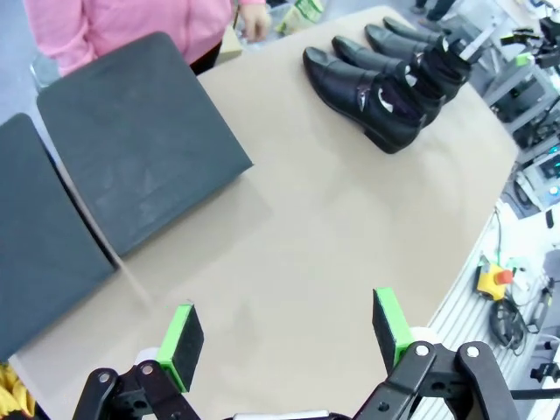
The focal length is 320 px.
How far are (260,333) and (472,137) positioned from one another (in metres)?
0.681

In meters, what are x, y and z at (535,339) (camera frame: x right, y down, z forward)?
(0.820, 0.398, 0.723)

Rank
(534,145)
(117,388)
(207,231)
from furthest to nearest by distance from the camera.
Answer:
(534,145)
(207,231)
(117,388)

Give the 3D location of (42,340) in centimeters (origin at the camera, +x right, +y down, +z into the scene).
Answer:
(-33.4, 17.6, 33.0)

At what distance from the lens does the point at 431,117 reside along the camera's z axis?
571 mm

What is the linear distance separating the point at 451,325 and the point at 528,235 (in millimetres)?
329

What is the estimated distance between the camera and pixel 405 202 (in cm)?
55.8

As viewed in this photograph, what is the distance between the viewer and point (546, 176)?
2.094m

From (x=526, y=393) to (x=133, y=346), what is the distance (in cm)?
74.2

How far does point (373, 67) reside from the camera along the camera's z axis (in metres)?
0.578

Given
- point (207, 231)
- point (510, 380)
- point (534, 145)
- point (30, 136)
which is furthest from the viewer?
point (534, 145)

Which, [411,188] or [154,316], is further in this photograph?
[411,188]

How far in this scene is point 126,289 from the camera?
390 millimetres

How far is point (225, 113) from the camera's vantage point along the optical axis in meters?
0.513

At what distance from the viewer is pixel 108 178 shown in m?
0.349

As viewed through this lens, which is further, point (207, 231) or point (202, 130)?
point (207, 231)

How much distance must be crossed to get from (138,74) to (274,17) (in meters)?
1.706

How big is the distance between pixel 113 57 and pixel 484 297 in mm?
960

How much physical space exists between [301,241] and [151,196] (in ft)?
0.751

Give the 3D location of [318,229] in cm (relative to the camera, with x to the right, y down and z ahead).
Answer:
(6.0, 2.3, 49.4)

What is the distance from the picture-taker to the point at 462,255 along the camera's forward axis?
56.2 cm

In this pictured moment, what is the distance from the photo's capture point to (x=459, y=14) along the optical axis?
2682 mm

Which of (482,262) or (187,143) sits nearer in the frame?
(187,143)
